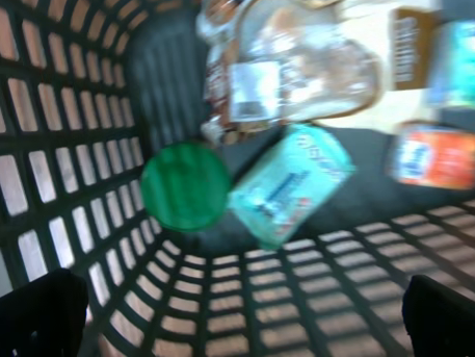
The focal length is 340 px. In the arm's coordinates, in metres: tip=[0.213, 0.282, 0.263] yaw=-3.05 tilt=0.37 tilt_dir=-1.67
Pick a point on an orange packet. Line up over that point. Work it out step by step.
Orange packet: at (439, 162)
Where the gripper would land: (223, 197)
Error right in the image ≈ 0.199 m
Error up in the image ≈ 0.023 m
Image right, in the arm's axes = (cos(yaw), sin(yaw)) = (cos(-3.05), sin(-3.05)) = (-0.996, -0.091)
Image up, in the arm's axes = (-sin(yaw), cos(yaw)) = (0.091, -0.996)
Move = error right · image right + error up · image up = 0.199 · (-0.996, -0.091) + 0.023 · (0.091, -0.996) = (-0.196, -0.041) m
Goal = tip + move = (0.213, 0.282) + (-0.196, -0.041) = (0.017, 0.241) m
Length of the move = √((-0.196)² + (-0.041)²) = 0.200 m
Lined up before the move (within 0.02 m)? 0.200 ≥ 0.02, so no
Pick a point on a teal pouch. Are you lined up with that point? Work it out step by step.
Teal pouch: at (305, 168)
Where the gripper would land: (223, 197)
Error right in the image ≈ 0.075 m
Error up in the image ≈ 0.017 m
Image right, in the arm's axes = (cos(yaw), sin(yaw)) = (cos(-3.05), sin(-3.05)) = (-0.996, -0.091)
Image up, in the arm's axes = (-sin(yaw), cos(yaw)) = (0.091, -0.996)
Move = error right · image right + error up · image up = 0.075 · (-0.996, -0.091) + 0.017 · (0.091, -0.996) = (-0.073, -0.024) m
Goal = tip + move = (0.213, 0.282) + (-0.073, -0.024) = (0.140, 0.258) m
Length of the move = √((-0.073)² + (-0.024)²) = 0.077 m
Lined up (within 0.02 m)? 0.077 ≥ 0.02, so no
